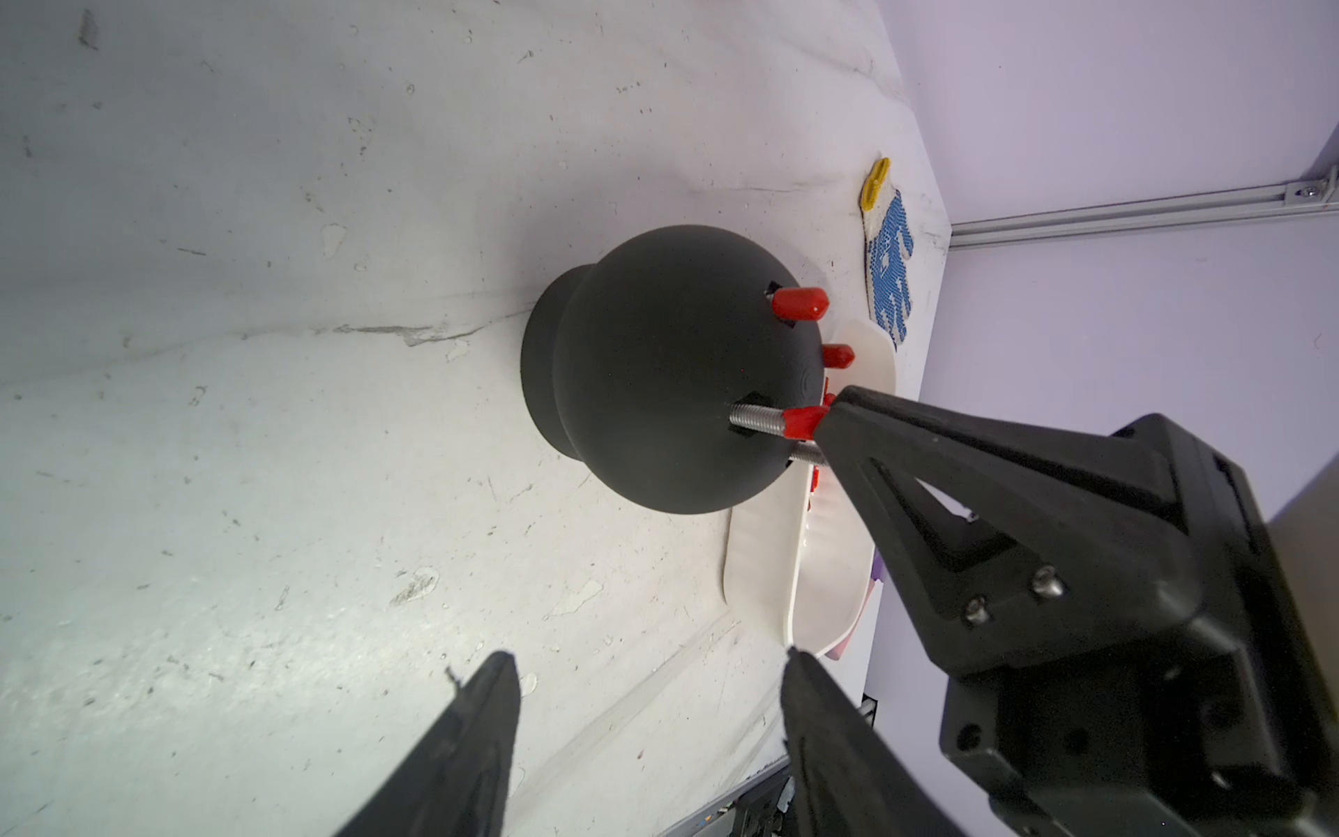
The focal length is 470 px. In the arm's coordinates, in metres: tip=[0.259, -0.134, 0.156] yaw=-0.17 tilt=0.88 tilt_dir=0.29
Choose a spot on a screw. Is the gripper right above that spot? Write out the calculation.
Screw: at (757, 419)
Spot straight below the gripper: (400, 517)
Offset right in the image ≈ 0.070 m
Offset up in the image ≈ 0.040 m
Image right, in the arm's axes = (cos(yaw), sin(yaw)) = (cos(-0.17), sin(-0.17)) = (0.986, -0.169)
Image up, in the arm's axes = (-sin(yaw), cos(yaw)) = (0.169, 0.986)
Move = offset right * image right + offset up * image up = 0.070 * (0.986, -0.169) + 0.040 * (0.169, 0.986) = (0.076, 0.028) m
Target = tip + move = (0.259, -0.134) + (0.076, 0.028) = (0.335, -0.106) m
Length of the move = sqrt(0.076^2 + 0.028^2) = 0.081 m
Lined up (within 0.02 m)? 0.081 >= 0.02, so no
